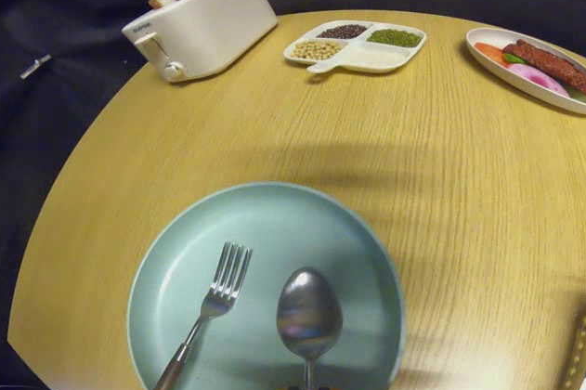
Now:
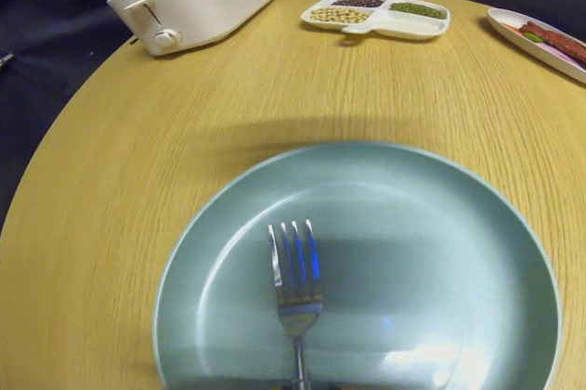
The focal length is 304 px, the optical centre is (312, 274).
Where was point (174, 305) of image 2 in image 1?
[144, 287]
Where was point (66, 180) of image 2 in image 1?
[91, 186]
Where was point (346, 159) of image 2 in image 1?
[266, 194]
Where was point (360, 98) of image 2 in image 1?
[305, 137]
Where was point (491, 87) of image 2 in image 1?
[433, 119]
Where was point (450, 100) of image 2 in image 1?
[383, 136]
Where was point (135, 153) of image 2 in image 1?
[142, 173]
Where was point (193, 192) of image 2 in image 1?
[174, 210]
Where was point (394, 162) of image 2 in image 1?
[298, 197]
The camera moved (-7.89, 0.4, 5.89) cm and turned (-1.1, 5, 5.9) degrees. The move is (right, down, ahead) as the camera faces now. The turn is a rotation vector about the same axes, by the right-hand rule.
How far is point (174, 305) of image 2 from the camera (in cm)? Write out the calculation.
Match in image 1: (144, 287)
Lens distortion: too large to triangulate
Depth ≈ 14.7 cm
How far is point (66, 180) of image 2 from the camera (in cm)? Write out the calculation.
Match in image 1: (91, 186)
Lens distortion: too large to triangulate
Depth ≈ 22.4 cm
